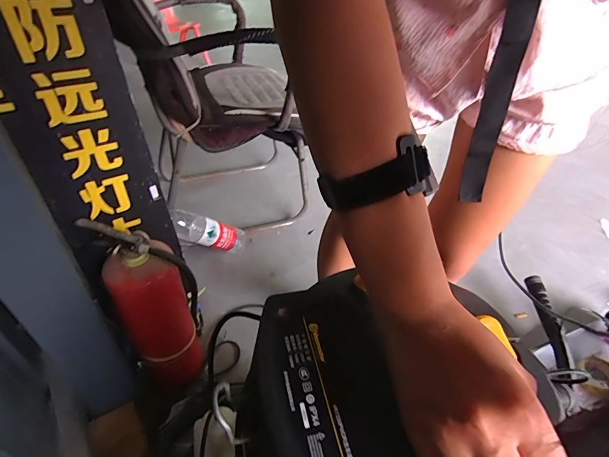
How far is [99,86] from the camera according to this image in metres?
0.520

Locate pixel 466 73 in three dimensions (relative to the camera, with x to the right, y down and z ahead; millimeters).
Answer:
(196, -187, 423)

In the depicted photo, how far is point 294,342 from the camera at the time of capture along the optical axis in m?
0.335

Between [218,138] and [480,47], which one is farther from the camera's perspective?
[218,138]

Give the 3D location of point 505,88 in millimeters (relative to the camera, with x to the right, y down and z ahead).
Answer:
(227, -158, 396)

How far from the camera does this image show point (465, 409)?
0.624 feet

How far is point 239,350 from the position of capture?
91.0 cm

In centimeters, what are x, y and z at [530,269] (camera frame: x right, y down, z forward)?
(77.4, 14.1, 119.8)

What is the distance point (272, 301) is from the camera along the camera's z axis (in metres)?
0.360

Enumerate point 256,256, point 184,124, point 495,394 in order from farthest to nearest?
point 256,256 → point 184,124 → point 495,394

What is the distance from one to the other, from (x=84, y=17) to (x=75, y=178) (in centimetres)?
23.6

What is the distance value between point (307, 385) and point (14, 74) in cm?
52.6

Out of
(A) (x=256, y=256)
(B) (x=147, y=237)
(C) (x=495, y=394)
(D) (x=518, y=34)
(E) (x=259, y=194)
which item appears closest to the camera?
(C) (x=495, y=394)

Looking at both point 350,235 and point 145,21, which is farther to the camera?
point 145,21

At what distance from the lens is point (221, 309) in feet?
3.304

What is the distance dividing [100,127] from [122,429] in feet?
2.022

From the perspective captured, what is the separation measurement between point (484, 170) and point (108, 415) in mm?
845

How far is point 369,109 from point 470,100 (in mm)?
325

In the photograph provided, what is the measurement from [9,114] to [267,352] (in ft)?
1.541

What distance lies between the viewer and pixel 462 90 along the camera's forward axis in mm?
445

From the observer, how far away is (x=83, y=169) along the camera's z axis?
56.7 cm

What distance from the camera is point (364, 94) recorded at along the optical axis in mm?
198

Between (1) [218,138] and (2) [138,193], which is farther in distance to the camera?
(1) [218,138]
